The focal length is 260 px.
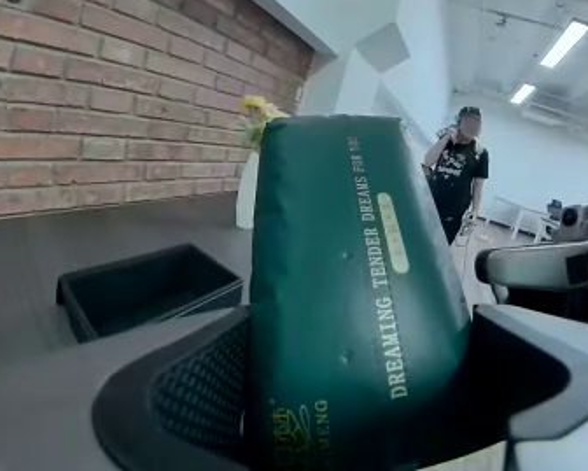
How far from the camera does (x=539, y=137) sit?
347.1 centimetres

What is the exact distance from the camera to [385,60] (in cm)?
106.8

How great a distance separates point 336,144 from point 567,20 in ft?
11.535

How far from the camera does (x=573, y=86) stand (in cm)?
225.9

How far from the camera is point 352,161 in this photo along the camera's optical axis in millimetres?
116

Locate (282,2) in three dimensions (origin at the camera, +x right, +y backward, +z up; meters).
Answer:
(-0.070, -0.606, 0.670)

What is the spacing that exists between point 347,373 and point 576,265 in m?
0.158

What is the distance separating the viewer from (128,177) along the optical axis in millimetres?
667

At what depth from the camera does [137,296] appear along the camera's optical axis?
36.9 cm

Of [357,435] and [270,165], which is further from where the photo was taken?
[270,165]

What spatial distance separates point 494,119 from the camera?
383.6 cm

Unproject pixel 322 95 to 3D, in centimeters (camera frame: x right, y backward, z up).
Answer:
(10.4, -101.9, 59.2)

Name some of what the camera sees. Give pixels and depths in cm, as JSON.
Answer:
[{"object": "container", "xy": [149, 291], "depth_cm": 38.6}, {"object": "packet", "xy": [354, 295], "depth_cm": 10.0}]

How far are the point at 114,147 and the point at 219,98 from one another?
34.8 cm

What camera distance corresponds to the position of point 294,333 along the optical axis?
100mm

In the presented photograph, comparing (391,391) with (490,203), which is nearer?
(391,391)

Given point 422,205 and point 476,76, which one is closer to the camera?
point 422,205

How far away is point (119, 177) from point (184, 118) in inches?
9.49
